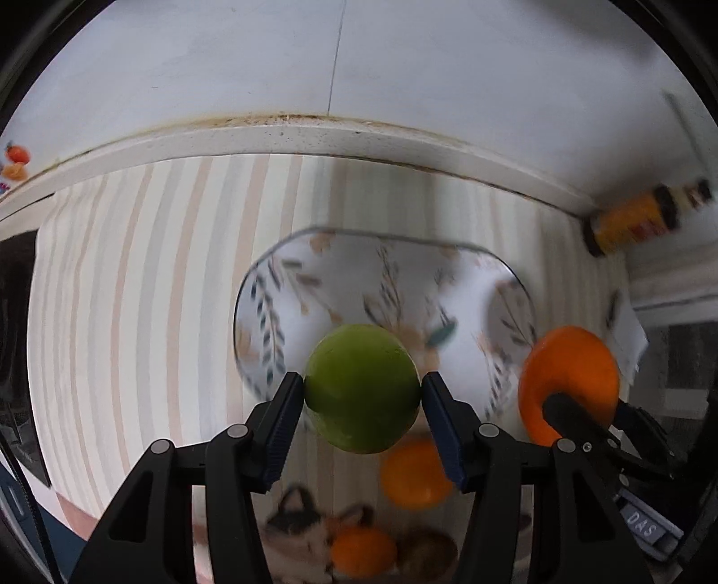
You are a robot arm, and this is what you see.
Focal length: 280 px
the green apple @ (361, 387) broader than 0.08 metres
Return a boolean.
False
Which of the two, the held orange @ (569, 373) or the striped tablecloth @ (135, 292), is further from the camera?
The striped tablecloth.
